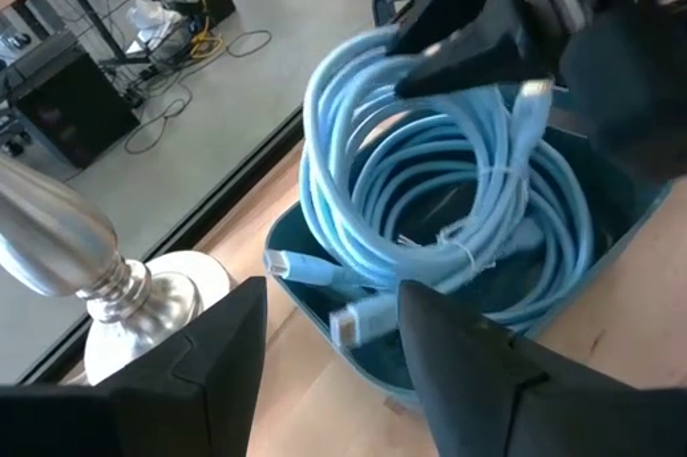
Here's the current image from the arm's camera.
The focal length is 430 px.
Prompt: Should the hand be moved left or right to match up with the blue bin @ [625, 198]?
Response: Right for the blue bin @ [625, 198].

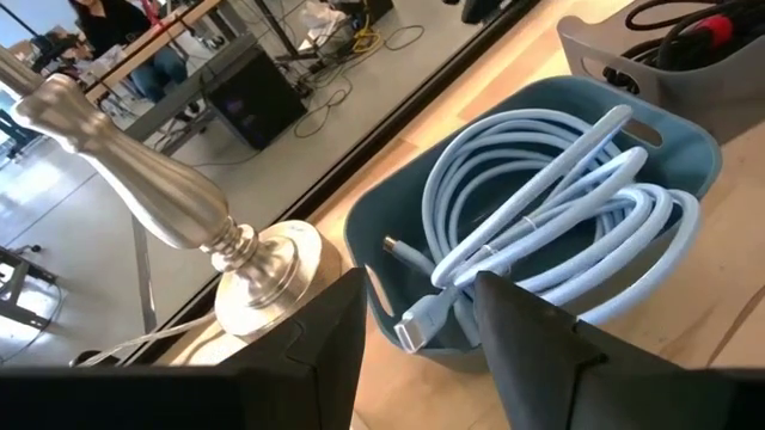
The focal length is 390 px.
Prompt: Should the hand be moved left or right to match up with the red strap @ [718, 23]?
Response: Right for the red strap @ [718, 23].

